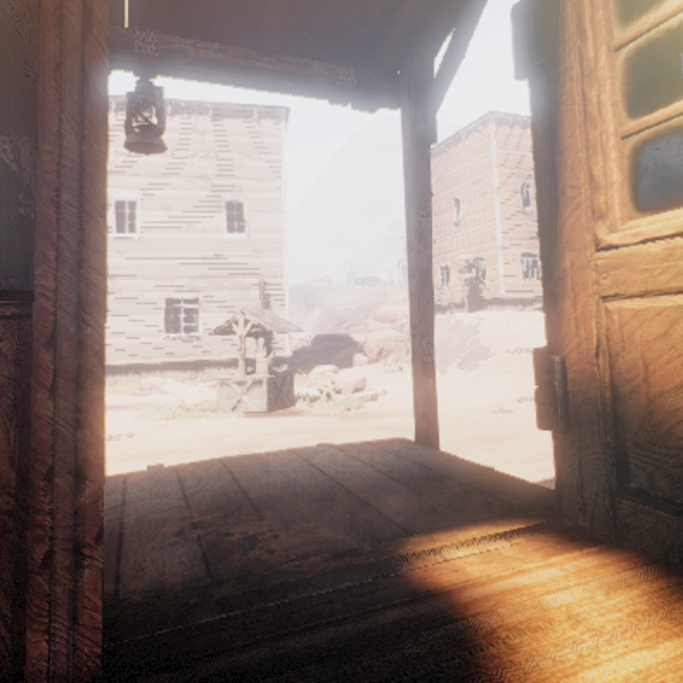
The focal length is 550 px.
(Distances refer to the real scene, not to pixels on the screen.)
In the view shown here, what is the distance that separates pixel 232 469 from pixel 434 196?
1346 inches

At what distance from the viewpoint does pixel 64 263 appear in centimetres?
131

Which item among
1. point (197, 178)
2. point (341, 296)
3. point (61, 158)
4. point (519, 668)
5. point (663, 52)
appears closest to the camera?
point (519, 668)

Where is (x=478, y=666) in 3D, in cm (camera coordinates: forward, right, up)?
(123, 29, -67)

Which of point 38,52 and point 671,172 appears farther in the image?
point 671,172

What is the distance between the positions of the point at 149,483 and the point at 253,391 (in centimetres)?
1002

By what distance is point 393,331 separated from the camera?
28.6 meters

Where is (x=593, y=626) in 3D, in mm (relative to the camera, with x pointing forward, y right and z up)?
(1331, 596, -658)

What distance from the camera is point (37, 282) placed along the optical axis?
51.2 inches

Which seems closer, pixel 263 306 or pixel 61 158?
pixel 61 158

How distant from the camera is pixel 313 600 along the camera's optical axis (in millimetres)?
1656

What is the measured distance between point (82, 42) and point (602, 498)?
2005mm

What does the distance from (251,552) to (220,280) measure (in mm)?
20947

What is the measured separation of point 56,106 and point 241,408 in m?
12.2

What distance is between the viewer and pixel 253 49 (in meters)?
3.64

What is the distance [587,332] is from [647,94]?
1.07 metres

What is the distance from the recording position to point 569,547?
1.86 m

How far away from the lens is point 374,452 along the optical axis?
350cm

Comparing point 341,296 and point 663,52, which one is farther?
point 341,296

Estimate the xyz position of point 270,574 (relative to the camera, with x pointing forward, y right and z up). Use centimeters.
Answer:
(172, -19, -66)

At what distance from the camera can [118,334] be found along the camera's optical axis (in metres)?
21.7

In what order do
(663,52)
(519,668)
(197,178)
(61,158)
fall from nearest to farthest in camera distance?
(519,668) → (61,158) → (663,52) → (197,178)

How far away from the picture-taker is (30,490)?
131 cm
